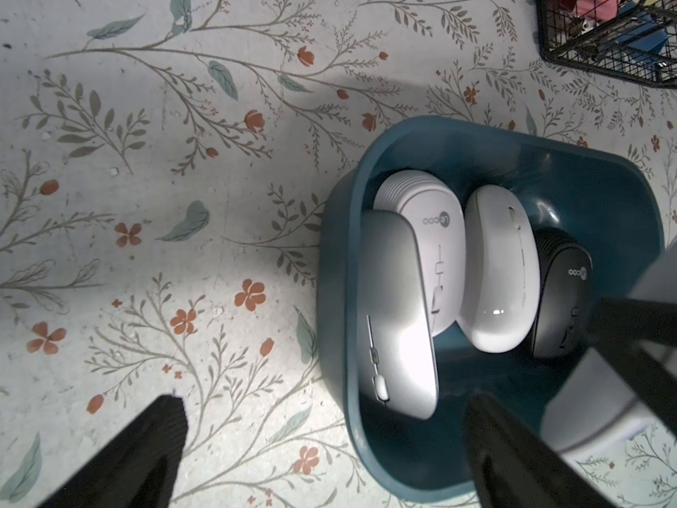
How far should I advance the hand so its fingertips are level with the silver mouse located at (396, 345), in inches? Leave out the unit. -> 2.4
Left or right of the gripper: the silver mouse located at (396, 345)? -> right
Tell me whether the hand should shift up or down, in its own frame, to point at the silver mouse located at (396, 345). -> down
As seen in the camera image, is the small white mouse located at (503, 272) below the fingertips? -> no
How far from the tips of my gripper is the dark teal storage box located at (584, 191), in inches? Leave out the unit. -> 10.3
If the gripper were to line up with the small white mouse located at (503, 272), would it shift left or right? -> right
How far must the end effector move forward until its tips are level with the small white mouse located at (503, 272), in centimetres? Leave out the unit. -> 11.2
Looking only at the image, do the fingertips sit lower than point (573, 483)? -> no
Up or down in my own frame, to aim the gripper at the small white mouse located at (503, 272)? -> down
